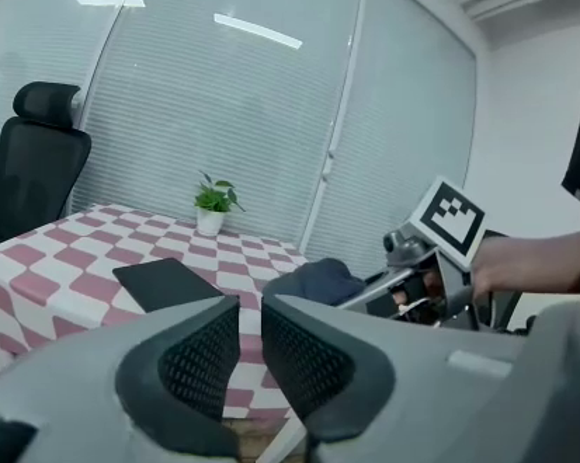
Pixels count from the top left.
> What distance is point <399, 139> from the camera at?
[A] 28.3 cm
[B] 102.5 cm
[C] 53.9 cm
[B]
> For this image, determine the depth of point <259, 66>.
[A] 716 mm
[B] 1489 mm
[A]
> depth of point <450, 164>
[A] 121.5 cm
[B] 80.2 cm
[A]
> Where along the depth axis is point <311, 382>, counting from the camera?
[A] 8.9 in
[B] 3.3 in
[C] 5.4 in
[B]
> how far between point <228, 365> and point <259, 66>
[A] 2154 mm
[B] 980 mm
[B]
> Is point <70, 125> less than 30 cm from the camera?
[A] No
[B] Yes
[A]
